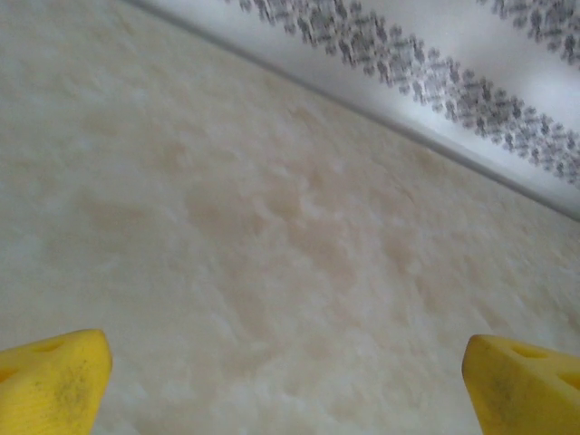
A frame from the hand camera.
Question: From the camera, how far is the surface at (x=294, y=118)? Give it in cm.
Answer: 42.2

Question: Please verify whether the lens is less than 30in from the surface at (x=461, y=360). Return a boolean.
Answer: True

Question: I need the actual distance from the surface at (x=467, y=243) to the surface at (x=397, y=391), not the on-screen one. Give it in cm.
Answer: 23.4

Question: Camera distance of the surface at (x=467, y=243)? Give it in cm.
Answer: 44.0

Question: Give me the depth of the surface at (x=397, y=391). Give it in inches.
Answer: 11.2

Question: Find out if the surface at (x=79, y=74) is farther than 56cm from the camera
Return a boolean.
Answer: False

